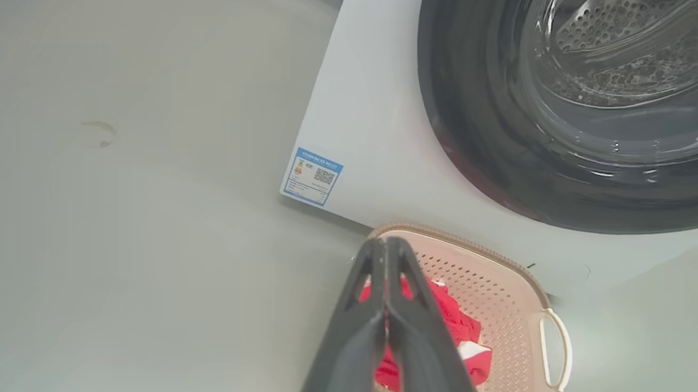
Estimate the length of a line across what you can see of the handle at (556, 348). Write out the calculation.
Real size: about 10.8 cm
Edges: (552, 311), (561, 391)
Size in the image = sqrt((561 - 552)^2 + (391 - 311)^2) = 81 px
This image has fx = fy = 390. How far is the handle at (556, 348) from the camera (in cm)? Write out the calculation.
Distance from the camera = focal length * real size / size in the image = 390 * 10.8 / 81 = 52.0 cm
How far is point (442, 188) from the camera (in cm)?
56.3
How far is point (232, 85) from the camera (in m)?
0.763
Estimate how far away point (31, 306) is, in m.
0.439
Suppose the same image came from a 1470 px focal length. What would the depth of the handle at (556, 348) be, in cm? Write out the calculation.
Distance from the camera = focal length * real size / size in the image = 1470 * 10.8 / 81 = 196.0 cm
